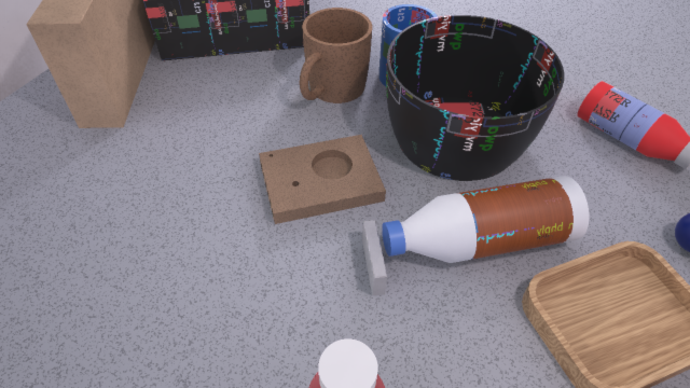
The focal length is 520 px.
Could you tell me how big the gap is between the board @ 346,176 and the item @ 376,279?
~40 millimetres
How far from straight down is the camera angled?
~41°
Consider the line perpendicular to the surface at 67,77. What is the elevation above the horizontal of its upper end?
~0°
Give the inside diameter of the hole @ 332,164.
~42 millimetres
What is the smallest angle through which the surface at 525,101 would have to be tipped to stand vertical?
~13°
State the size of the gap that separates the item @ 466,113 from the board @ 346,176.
~33 millimetres
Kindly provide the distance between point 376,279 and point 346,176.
~129 millimetres
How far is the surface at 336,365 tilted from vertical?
~90°
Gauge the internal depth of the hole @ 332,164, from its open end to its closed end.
~11 millimetres
